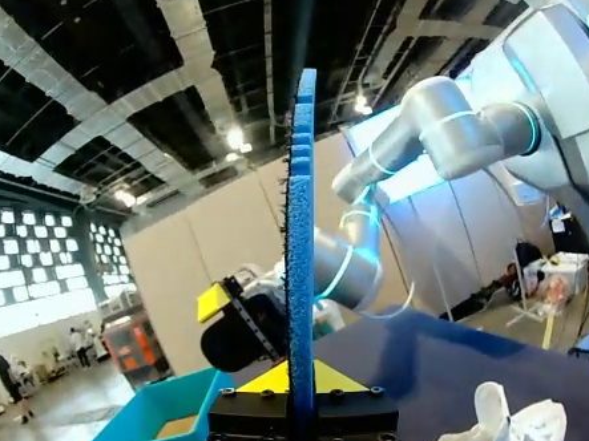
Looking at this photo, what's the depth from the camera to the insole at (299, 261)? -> It's 78 millimetres away.
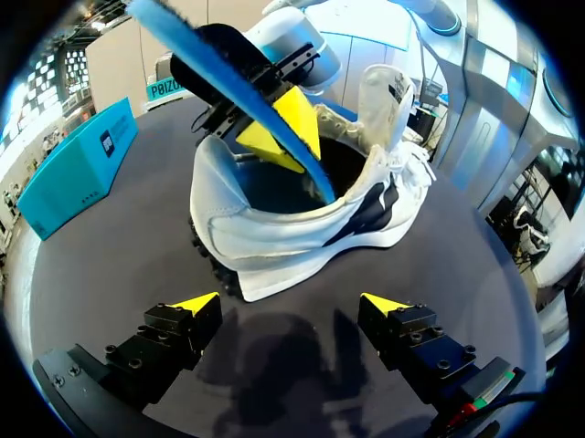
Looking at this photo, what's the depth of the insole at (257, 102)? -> It's 57 millimetres away.
